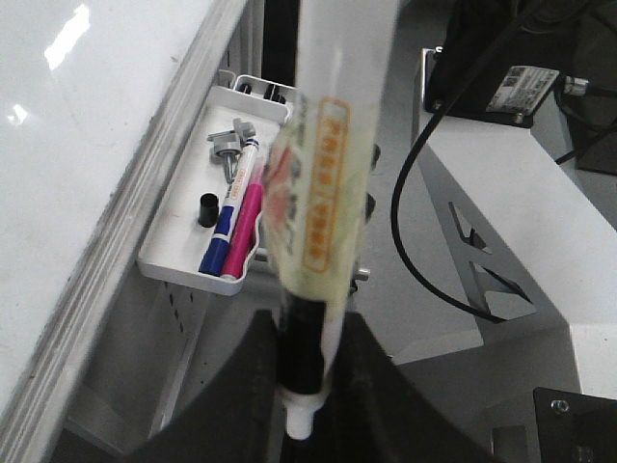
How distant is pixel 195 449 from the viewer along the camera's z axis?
0.206 ft

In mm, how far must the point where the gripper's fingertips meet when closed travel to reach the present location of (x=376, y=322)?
1035

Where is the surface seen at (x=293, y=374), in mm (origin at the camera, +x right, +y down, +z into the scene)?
(-3, 35, 103)

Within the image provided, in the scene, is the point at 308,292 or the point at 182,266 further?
the point at 182,266

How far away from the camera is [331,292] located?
9.2 cm

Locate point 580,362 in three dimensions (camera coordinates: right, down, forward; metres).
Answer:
(0.225, 0.124, 0.397)

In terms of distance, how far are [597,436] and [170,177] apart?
0.267 m

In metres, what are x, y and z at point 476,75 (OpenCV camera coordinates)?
(0.127, -0.103, 0.362)

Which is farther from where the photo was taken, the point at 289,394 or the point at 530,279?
the point at 530,279

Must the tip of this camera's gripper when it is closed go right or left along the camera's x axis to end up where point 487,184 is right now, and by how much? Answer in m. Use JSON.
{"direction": "right", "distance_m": 0.154}

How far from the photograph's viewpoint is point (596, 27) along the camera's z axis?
0.336 meters

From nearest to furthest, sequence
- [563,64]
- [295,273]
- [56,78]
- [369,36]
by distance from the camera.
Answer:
1. [369,36]
2. [295,273]
3. [56,78]
4. [563,64]

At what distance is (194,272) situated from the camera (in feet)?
1.189

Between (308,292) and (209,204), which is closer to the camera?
(308,292)

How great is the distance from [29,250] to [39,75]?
0.240ft

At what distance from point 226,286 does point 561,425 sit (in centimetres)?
23.6

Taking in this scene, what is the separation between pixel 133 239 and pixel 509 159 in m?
0.329

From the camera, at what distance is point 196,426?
0.068m

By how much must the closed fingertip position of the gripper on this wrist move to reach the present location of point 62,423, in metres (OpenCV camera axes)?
(-0.086, 0.041, 0.051)

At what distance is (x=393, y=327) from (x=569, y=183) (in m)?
0.756

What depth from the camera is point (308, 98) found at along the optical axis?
0.073 metres

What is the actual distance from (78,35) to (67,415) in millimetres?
160

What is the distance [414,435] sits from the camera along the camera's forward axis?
0.068 m

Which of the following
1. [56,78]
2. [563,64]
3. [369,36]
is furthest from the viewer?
[563,64]

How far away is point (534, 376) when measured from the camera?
440 millimetres

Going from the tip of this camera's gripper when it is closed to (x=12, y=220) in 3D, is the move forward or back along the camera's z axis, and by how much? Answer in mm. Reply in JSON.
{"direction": "forward", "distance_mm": 59}

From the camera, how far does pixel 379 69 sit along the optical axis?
0.233 feet
